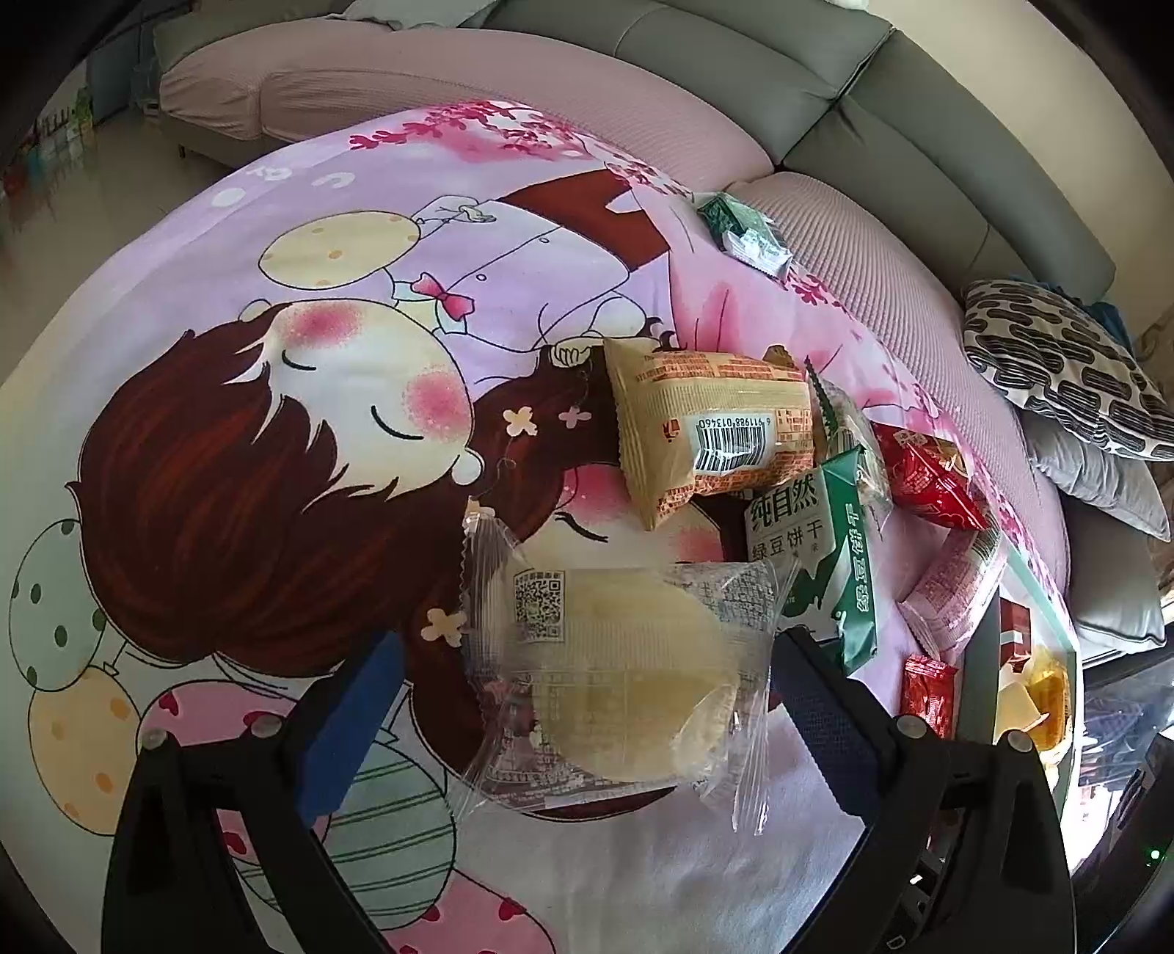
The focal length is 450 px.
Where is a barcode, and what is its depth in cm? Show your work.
Position in the image: (727, 448)
Opposite edges: (731, 424), (731, 470)
Span in the image = 470 - 424 = 46 px
Real span ≈ 1.6 cm
Distance from the camera = focal length · real span / span in the image = 450 · 1.6 / 46 = 15.7 cm
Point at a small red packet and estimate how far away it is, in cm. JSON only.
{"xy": [927, 468], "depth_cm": 18.1}
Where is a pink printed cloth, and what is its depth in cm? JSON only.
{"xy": [254, 435], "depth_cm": 11.5}
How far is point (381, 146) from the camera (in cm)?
18.2
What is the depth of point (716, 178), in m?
0.414
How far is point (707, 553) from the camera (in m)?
0.162
